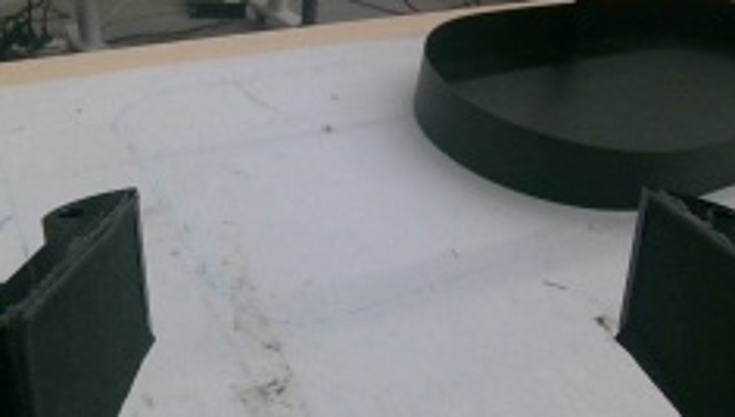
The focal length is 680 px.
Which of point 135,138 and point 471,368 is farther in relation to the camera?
point 135,138

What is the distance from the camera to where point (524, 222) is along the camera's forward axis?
28.5 cm

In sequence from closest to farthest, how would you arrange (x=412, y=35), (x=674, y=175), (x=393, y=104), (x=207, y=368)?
(x=207, y=368) < (x=674, y=175) < (x=393, y=104) < (x=412, y=35)

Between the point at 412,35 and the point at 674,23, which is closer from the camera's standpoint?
the point at 412,35

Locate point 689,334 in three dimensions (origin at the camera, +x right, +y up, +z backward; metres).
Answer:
(0.043, -0.017, -0.092)

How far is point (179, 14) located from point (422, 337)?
6.566 ft

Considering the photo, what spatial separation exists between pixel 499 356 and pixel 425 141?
136mm

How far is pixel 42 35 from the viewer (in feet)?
5.923

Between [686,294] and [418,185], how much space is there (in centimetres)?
20.9

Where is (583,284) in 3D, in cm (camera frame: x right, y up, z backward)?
(8.0, -2.9, -25.7)

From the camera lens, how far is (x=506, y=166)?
0.984ft

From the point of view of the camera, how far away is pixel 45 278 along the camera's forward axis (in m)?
0.073

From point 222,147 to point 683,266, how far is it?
24.2 centimetres

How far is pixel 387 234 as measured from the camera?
26.8 centimetres

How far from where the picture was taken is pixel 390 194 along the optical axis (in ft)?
0.954

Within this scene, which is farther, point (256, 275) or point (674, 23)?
point (674, 23)

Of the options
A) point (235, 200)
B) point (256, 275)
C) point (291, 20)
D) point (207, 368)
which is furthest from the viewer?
point (291, 20)

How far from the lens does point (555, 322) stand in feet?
0.782

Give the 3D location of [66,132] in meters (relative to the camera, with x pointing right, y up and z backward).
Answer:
(-0.137, 0.035, -0.301)

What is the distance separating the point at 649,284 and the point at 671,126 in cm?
30.5

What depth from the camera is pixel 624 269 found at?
0.268 m

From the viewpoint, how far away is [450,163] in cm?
31.7

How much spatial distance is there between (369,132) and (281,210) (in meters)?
0.079
